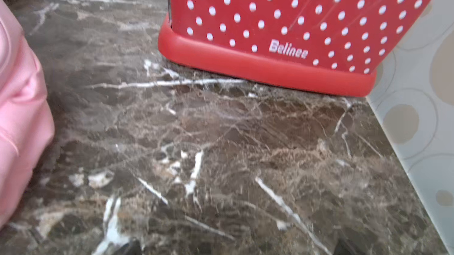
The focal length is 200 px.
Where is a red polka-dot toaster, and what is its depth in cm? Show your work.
Position in the image: (294, 13)
Edges: (161, 26), (411, 26)
Apparent size = 411 - 161 = 250 px
Real size ~ 26.6 cm
Distance from the camera = focal length * real size / apparent size = 200 * 26.6 / 250 = 21.3 cm
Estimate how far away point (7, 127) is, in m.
0.127
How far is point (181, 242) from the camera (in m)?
0.145
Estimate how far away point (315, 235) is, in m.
0.173
